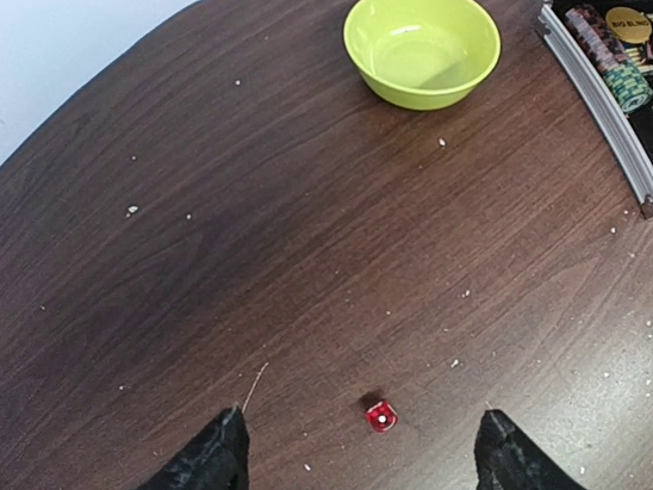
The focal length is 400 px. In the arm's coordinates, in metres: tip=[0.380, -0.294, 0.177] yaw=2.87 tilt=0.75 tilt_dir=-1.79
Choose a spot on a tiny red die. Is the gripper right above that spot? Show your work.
Tiny red die: pixel (383, 416)
Spot straight below the gripper: (373, 387)
Offset right in the image ≈ 0.006 m
Offset up in the image ≈ -0.019 m
Image right, in the arm's axes = (cos(yaw), sin(yaw)) = (cos(2.87), sin(2.87)) = (-0.963, 0.268)
Image up, in the arm's axes = (-sin(yaw), cos(yaw)) = (-0.268, -0.963)
Move = offset right · image right + offset up · image up = 0.006 · (-0.963, 0.268) + (-0.019) · (-0.268, -0.963) = (-0.001, 0.020) m
Goal = tip + move = (0.380, -0.294) + (-0.001, 0.020) = (0.379, -0.274) m
Length of the move = √((-0.001)² + 0.020²) = 0.02002 m
Lined up (within 0.02 m)? 0.02002 ≥ 0.02, so no
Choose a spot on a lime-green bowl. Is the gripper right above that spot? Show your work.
Lime-green bowl: pixel (422, 41)
Spot straight below the gripper: (373, 387)
Offset right in the image ≈ 0.045 m
Offset up in the image ≈ 0.265 m
Image right, in the arm's axes = (cos(yaw), sin(yaw)) = (cos(2.87), sin(2.87)) = (-0.963, 0.268)
Image up, in the arm's axes = (-sin(yaw), cos(yaw)) = (-0.268, -0.963)
Move = offset right · image right + offset up · image up = 0.045 · (-0.963, 0.268) + 0.265 · (-0.268, -0.963) = (-0.114, -0.243) m
Goal = tip + move = (0.380, -0.294) + (-0.114, -0.243) = (0.266, -0.537) m
Length of the move = √((-0.114)² + (-0.243)²) = 0.268 m
Lined up (within 0.02 m)? 0.268 ≥ 0.02, so no
